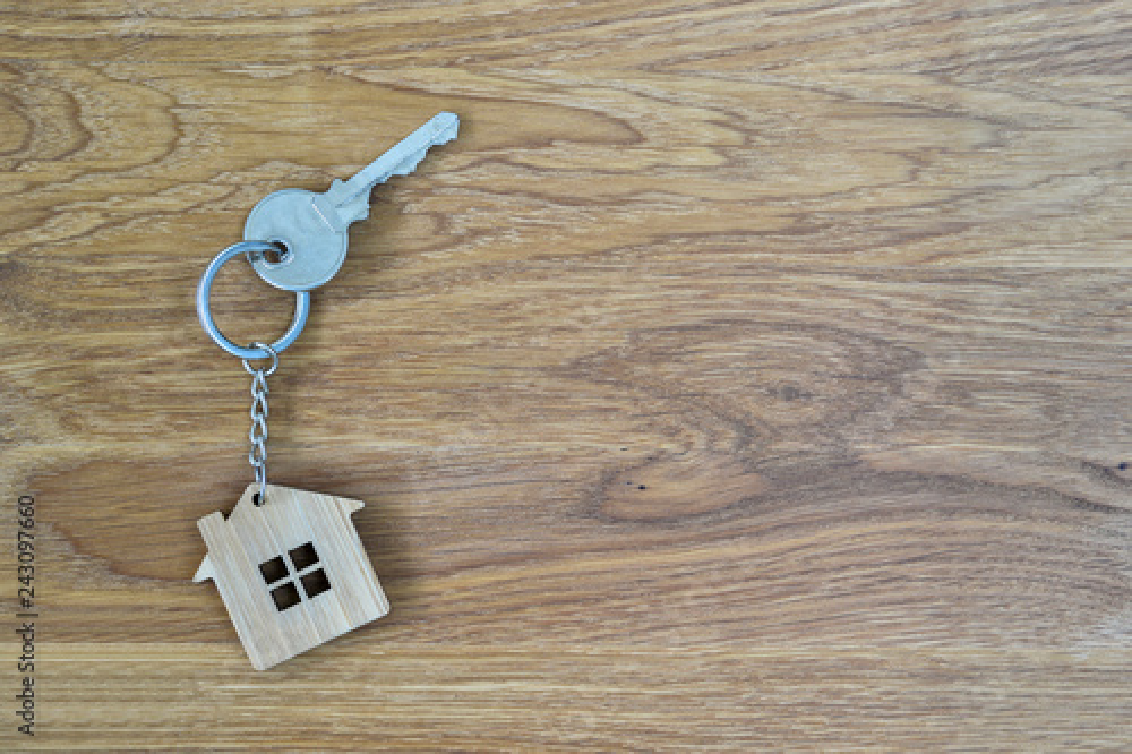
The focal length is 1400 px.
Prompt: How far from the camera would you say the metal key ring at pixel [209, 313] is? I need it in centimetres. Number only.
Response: 28.8

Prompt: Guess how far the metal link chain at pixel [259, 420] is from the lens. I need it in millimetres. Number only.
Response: 301

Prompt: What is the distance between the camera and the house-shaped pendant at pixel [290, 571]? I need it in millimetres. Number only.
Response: 296

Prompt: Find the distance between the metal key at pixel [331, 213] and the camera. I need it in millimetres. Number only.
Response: 298

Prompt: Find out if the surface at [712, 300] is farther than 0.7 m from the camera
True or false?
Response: False.

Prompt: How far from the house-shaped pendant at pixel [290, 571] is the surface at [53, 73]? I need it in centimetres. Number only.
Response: 11.8

